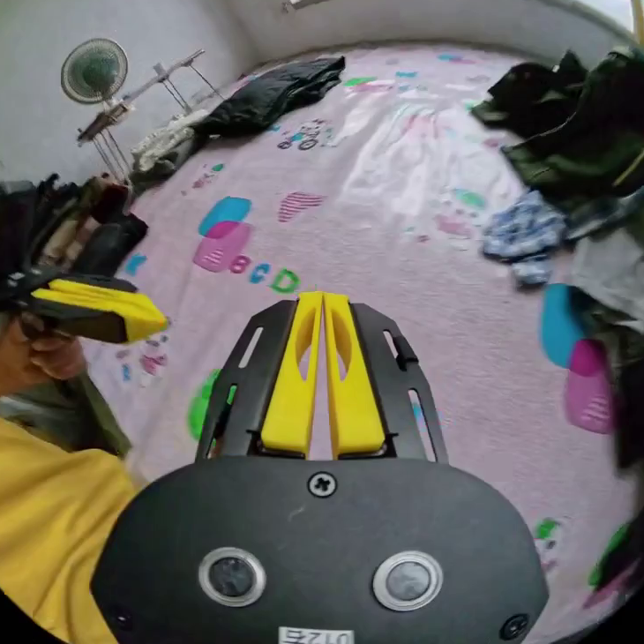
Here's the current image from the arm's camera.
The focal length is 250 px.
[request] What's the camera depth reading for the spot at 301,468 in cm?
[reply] 5.1cm
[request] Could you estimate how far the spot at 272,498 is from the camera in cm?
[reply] 4.5cm
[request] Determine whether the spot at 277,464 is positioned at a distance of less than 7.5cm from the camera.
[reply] yes
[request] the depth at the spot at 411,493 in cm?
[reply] 4.6cm
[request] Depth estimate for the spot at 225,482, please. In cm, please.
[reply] 4.7cm
